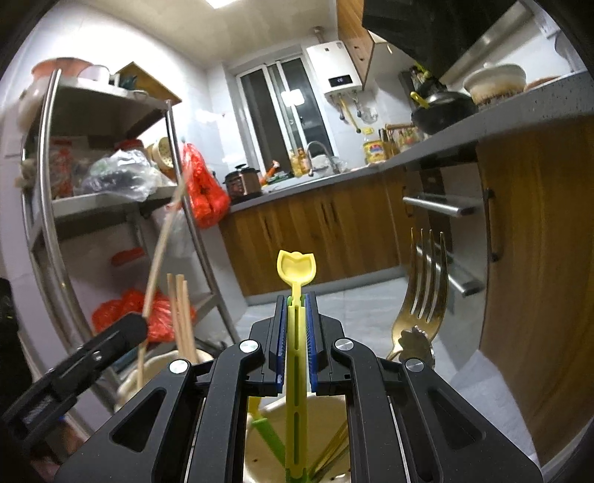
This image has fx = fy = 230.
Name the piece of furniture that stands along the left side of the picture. It is a metal shelf rack holding various kitchen items.
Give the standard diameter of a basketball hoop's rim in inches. A standard basketball rim is 18 inches in diameter.
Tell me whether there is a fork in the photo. Yes, there is.
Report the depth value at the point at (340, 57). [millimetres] It's about 1488 millimeters away.
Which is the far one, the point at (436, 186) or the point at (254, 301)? The more distant is the point at (254, 301).
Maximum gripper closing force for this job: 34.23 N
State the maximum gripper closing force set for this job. The maximum gripper closing force is 34.23 N.
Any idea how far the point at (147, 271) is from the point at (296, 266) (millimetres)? 845 millimeters
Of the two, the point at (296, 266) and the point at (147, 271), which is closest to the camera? The point at (296, 266) is the nearer one.
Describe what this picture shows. A black gripper holds a yellow-green plastic utensil in a kitchen with wooden cabinets, a grey countertop and a metal shelf rack.
